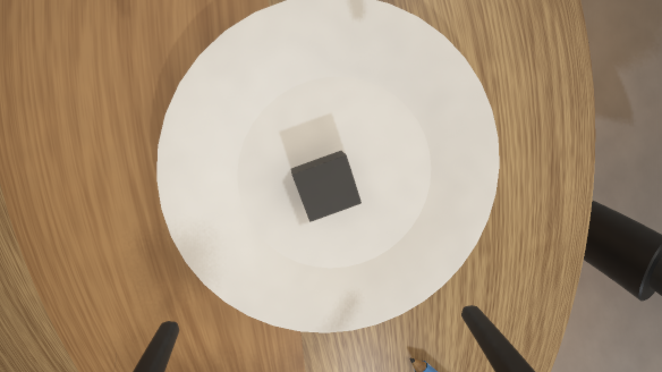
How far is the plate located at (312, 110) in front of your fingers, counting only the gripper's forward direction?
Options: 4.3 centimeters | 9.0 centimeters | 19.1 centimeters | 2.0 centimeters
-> 9.0 centimeters
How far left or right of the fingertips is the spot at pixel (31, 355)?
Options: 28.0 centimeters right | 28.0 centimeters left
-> 28.0 centimeters left
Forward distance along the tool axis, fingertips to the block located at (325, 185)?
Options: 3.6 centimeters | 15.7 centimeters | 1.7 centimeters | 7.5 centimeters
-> 7.5 centimeters
